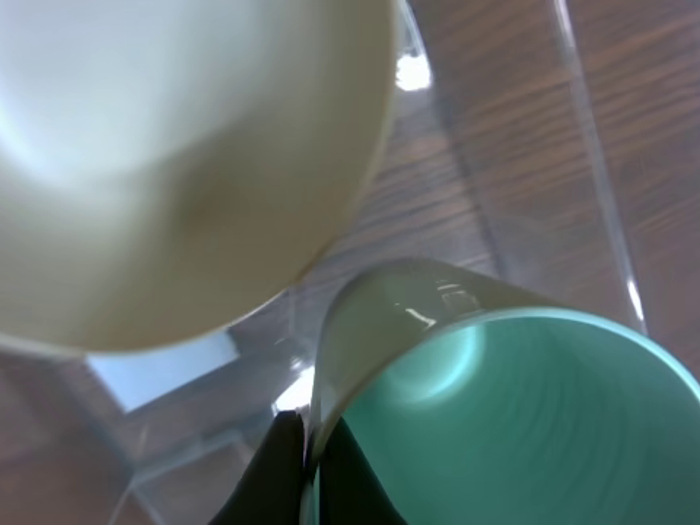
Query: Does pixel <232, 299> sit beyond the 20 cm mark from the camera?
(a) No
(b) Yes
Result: a
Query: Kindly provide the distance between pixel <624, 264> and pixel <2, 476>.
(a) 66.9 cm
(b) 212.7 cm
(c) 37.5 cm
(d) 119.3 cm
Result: c
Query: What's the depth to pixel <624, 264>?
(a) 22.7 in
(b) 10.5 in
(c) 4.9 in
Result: b
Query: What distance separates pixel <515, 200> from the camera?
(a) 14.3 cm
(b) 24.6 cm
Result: b
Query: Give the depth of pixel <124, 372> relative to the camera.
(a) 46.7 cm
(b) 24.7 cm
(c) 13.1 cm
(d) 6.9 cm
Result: b
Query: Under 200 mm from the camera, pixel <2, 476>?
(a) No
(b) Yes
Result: a
